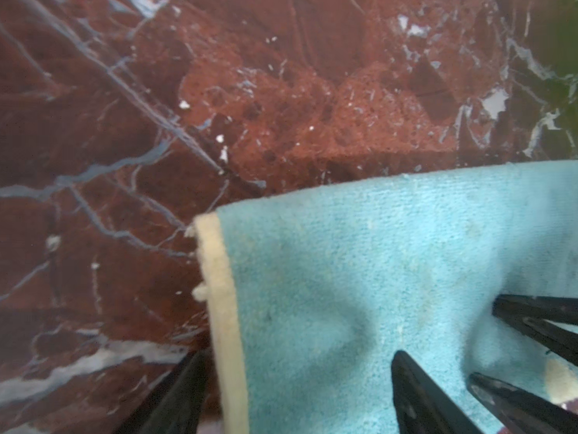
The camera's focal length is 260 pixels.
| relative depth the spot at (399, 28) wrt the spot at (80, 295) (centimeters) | 3.5 |
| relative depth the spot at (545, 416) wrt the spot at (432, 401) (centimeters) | 2.9 |
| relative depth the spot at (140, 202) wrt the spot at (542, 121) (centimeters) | -6.7 |
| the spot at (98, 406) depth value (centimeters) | 8.9 |
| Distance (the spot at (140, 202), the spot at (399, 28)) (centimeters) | 13.3 |
